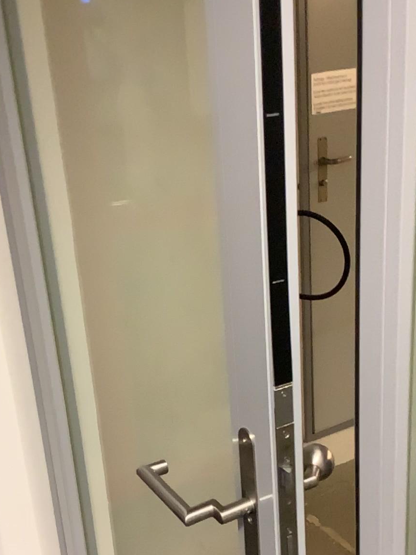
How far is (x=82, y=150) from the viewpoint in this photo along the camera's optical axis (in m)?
1.75

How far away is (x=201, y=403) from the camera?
7.03 feet

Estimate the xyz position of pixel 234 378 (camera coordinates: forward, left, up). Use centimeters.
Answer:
(89, -3, -12)

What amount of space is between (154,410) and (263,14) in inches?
56.2

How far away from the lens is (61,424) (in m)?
1.74

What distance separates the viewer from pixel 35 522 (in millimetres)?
1987

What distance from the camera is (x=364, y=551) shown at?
96 cm

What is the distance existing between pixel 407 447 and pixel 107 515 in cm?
130

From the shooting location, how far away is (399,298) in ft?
2.74

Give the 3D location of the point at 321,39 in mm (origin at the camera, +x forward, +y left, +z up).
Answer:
(2766, -396, 835)

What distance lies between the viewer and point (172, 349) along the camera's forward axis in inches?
79.8

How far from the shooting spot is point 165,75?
185cm

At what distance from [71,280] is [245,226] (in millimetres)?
982

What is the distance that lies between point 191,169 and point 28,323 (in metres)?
0.59

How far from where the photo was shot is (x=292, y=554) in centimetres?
90

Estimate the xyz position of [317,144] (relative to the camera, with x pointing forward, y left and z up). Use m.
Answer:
(2.86, -0.40, 0.49)

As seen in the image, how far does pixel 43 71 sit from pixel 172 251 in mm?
549
